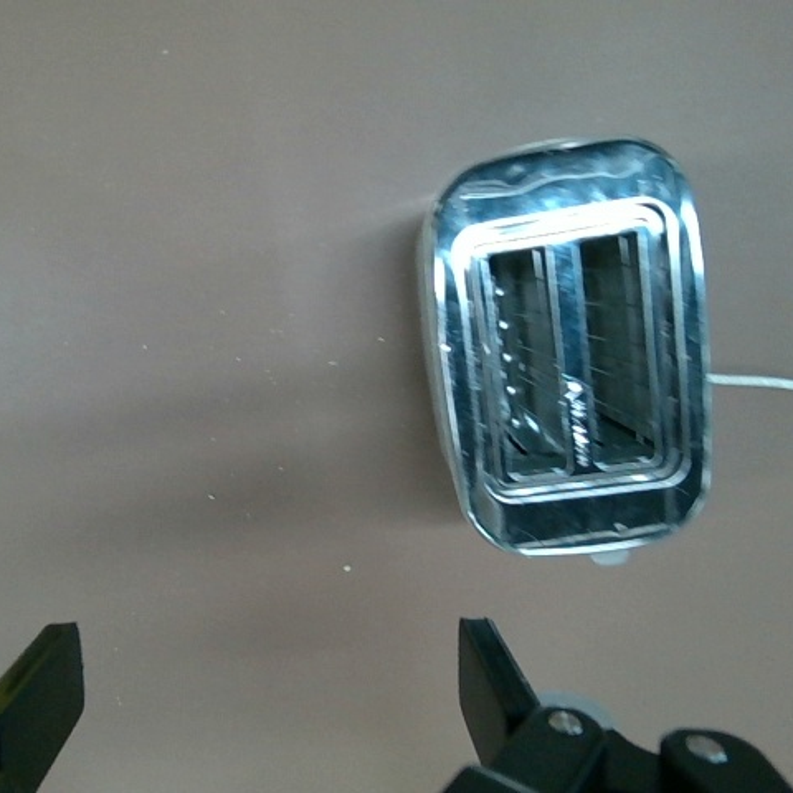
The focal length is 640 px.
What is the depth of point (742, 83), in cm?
50.1
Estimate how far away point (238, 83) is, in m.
0.55
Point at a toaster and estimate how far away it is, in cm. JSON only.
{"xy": [572, 347], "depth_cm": 38.5}
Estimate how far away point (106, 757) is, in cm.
66.7
